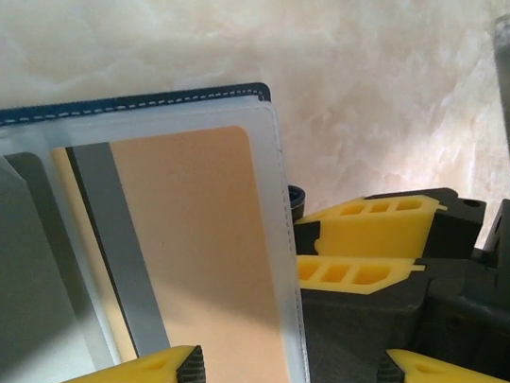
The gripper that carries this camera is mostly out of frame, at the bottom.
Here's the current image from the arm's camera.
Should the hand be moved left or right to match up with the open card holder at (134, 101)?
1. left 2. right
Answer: 1.
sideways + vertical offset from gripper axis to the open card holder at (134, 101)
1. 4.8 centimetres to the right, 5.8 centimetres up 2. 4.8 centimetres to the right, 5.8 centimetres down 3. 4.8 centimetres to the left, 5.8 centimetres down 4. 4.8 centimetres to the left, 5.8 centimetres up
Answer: 4.
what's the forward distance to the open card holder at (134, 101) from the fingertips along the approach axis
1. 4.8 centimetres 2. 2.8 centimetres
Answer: 1.
